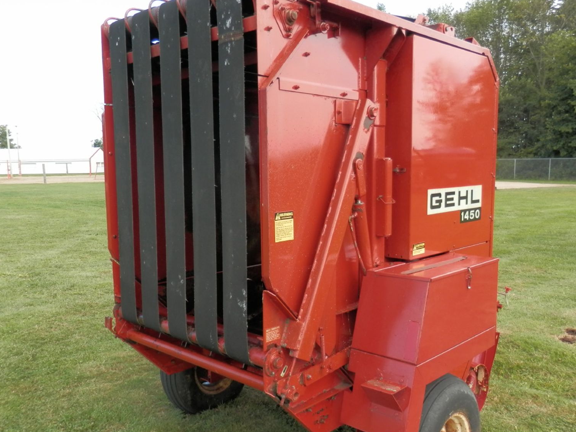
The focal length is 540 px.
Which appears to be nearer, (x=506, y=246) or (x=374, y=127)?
(x=374, y=127)

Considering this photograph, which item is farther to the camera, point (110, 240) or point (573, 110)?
point (573, 110)

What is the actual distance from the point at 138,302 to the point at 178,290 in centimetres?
61

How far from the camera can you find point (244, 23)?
253 centimetres

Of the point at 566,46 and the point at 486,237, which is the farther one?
the point at 566,46

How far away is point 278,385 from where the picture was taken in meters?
2.56

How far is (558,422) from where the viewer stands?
406 cm

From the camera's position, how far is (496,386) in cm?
470

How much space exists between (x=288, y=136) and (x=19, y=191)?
30.7m

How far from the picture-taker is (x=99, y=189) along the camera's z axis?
103ft

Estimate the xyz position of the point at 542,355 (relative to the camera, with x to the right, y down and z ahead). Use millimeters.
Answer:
(2540, 1397, 5384)

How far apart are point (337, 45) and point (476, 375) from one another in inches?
96.6

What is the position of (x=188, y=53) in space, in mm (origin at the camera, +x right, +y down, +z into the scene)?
(-511, -831, 2779)

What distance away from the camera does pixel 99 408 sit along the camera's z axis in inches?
168

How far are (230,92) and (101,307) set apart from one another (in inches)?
214

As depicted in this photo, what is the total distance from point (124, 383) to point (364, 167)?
124 inches

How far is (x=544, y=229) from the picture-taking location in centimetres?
1385

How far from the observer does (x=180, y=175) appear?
2930mm

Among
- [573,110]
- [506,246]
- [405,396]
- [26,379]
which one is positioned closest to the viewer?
[405,396]

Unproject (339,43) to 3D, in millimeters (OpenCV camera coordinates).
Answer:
(267, -896, 2845)

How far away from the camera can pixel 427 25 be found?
3648 mm

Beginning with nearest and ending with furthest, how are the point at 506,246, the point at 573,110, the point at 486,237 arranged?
the point at 486,237 → the point at 506,246 → the point at 573,110

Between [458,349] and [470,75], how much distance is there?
71.5 inches
